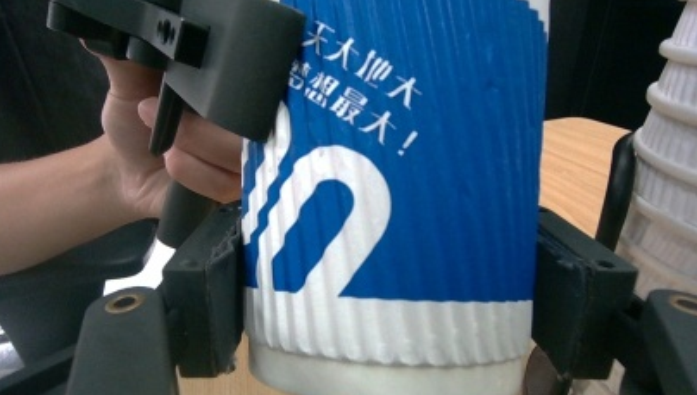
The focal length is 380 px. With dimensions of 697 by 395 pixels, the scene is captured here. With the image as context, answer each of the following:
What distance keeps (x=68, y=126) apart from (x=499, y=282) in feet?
4.072

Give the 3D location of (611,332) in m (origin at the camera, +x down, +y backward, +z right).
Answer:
(0.025, -0.068, 0.048)

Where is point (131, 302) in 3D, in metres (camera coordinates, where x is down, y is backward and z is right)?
(0.018, -0.064, -0.038)

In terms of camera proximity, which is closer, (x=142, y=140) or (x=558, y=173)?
(x=142, y=140)

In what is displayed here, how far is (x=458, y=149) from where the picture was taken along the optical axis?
7.4 centimetres

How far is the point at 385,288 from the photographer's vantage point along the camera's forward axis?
0.245ft

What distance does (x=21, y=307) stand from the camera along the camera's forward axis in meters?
0.341

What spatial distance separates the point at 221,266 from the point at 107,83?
3.811ft

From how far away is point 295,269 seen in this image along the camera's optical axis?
76 mm

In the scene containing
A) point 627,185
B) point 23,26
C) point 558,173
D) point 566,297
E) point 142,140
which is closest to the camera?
point 566,297

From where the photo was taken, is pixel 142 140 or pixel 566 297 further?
pixel 142 140

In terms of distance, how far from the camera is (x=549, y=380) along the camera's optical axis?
18.0 centimetres

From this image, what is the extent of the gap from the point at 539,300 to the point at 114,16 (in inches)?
4.57

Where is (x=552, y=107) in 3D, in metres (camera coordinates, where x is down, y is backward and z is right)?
(-0.343, -1.436, 0.783)

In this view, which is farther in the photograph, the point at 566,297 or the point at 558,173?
the point at 558,173

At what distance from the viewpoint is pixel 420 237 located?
7.5 cm

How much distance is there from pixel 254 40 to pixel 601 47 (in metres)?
1.598

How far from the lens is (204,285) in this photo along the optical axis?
0.064 metres

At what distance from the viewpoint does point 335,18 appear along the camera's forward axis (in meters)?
0.073

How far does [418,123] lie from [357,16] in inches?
0.93

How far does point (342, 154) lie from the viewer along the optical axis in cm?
7.4

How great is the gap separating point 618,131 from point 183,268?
631 millimetres

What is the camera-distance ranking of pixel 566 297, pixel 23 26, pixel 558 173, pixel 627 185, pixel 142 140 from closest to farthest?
pixel 566 297 → pixel 627 185 → pixel 142 140 → pixel 558 173 → pixel 23 26
